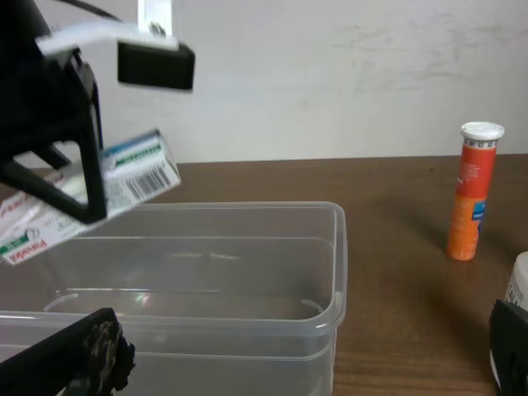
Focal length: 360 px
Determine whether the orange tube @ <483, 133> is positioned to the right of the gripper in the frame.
Yes.
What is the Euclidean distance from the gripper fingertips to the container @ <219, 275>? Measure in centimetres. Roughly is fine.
The container @ <219, 275> is 26 centimetres away.
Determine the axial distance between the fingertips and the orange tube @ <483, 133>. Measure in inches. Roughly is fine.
9 inches in the pointing direction.
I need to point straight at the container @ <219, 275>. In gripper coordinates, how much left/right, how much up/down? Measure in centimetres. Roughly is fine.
You'd move 7 centimetres left and 14 centimetres down.
